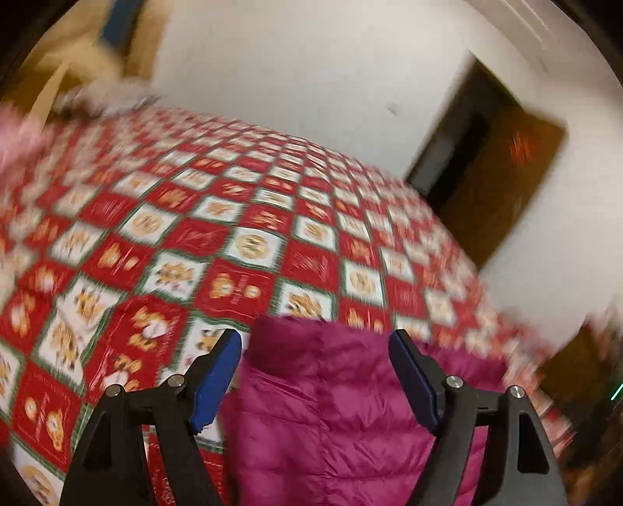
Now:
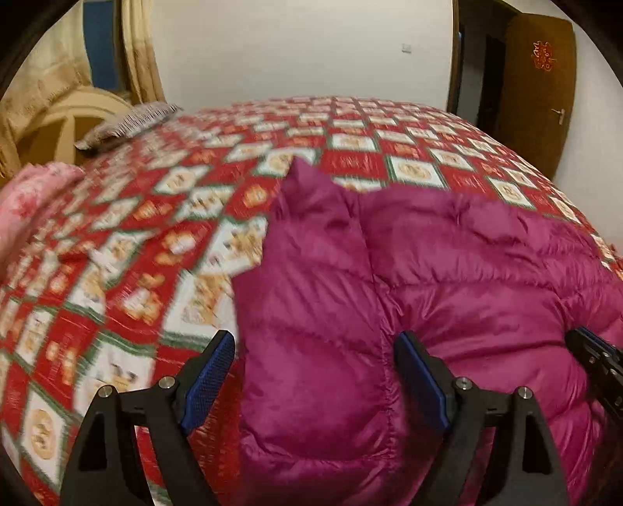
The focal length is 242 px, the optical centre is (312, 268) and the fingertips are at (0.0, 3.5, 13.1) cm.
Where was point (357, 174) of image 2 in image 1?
[313, 284]
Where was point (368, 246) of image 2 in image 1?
[317, 393]
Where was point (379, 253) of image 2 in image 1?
[325, 399]
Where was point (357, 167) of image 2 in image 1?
[314, 273]
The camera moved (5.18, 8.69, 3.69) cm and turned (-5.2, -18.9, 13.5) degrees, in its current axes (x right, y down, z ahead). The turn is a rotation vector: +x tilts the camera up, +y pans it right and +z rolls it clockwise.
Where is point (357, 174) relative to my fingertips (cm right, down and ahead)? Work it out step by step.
In image 1: (313, 284)
Lens distortion: small
Without the rotation = (313, 284) rotated by (5.2, 18.9, -13.5) degrees = (397, 252)
Shift in y = 252 - 174 = 78 px
Pixels from centre = 252 - 268 = -16 px
Depth = (focal length * move down - pixels from centre * move ahead) / shift = (242 * 8.69 - (-16) * 3.69) / 78 = (2102.98 - (-59.04)) / 78 = 2162.02 / 78 = 27.7 cm
Right of the camera ≈ 5.5 cm
Down from the camera ≈ -11.5 cm
Offset = (right, down, depth) - fingertips = (5.5, -11.5, 27.7) - (0.0, 3.5, 13.1) = (5.5, -15.0, 14.6) cm
If I closed now, would that point be between the fingertips? no
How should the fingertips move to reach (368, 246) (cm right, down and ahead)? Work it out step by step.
In image 1: (317, 393)
Lens distortion: too large to triangulate
Depth ≈ 16.3 cm
Right of the camera = (x - centre x) * depth / focal length = (368 - 312) * 16.3 / 242 = 3.8 cm
Down from the camera = (y - centre y) * depth / focal length = (246 - 268) * 16.3 / 242 = -1.5 cm
Offset = (right, down, depth) - fingertips = (3.8, -1.5, 16.3) - (0.0, 3.5, 13.1) = (3.8, -5.0, 3.2) cm
If I closed now, would that point be between the fingertips? no
